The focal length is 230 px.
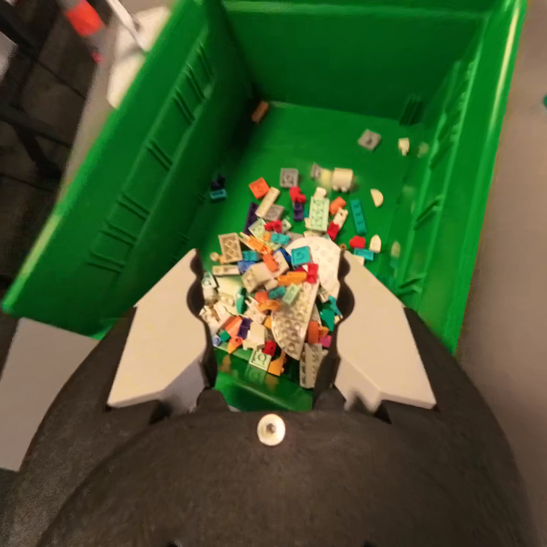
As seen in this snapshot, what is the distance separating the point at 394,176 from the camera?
0.697 ft

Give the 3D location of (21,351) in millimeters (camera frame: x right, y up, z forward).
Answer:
(-257, -79, 234)

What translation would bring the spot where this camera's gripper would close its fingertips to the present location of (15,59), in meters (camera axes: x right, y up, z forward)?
(-1.010, 0.823, 0.748)

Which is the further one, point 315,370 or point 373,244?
point 373,244

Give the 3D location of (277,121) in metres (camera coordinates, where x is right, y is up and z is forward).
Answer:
(0.005, 0.165, 0.249)

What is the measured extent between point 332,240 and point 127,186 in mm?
160

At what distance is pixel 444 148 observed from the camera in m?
0.14

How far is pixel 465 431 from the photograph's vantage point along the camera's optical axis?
54mm

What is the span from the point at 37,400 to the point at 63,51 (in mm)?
2456

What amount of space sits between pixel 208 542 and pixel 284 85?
1.009 feet

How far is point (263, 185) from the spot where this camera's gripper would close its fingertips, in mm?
104

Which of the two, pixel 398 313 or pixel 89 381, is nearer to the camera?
pixel 89 381

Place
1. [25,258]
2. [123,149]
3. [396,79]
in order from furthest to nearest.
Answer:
[25,258]
[396,79]
[123,149]

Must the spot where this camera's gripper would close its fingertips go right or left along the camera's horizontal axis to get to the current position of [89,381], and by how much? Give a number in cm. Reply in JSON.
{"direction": "left", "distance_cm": 5.1}

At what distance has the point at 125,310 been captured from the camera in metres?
0.19

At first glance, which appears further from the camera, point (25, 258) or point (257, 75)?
point (25, 258)

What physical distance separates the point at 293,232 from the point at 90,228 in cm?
15.3

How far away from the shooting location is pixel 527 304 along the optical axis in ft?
0.57

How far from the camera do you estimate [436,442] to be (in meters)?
0.05

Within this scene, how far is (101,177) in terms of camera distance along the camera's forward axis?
147 millimetres

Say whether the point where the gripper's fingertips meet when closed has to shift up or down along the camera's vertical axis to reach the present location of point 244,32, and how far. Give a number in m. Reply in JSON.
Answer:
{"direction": "up", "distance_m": 0.196}

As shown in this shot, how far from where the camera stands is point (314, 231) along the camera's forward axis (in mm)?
207

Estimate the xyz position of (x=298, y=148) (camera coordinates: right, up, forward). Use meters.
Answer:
(0.025, 0.129, 0.236)

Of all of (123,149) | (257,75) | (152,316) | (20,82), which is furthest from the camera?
(20,82)

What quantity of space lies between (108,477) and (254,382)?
4.65 inches

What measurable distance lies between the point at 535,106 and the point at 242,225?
11.33 inches

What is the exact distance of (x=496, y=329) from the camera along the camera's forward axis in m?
0.17
